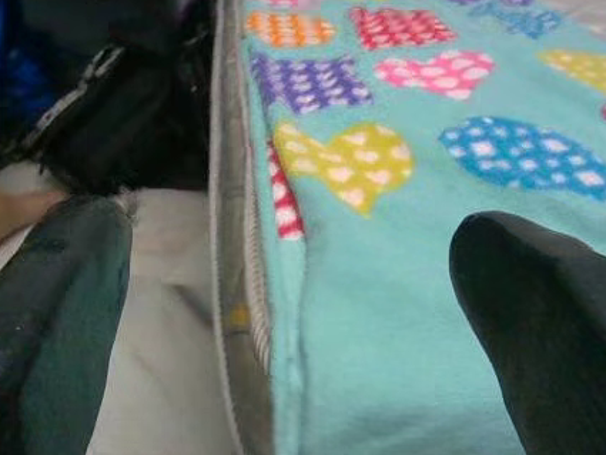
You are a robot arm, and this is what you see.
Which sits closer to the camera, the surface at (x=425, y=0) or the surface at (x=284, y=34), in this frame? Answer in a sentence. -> Pretty sure it's the surface at (x=284, y=34).
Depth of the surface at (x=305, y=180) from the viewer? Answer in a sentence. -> I'd estimate 43.0 centimetres.
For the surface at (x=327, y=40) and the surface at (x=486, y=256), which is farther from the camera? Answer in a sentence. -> The surface at (x=327, y=40) is the more distant one.
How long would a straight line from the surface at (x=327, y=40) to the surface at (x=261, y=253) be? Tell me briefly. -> Approximately 41.5 centimetres.
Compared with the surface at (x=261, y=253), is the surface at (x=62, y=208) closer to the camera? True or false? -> True
